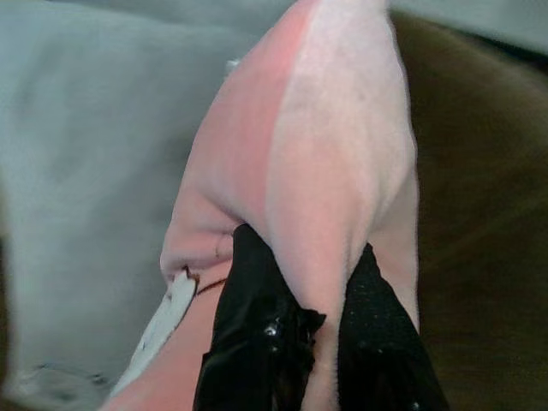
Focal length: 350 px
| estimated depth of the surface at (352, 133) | 76 mm |
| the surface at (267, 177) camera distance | 68 mm |
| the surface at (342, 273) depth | 60 mm |
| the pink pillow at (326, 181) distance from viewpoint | 65 mm |
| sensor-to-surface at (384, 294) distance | 62 mm |
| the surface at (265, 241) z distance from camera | 68 mm |
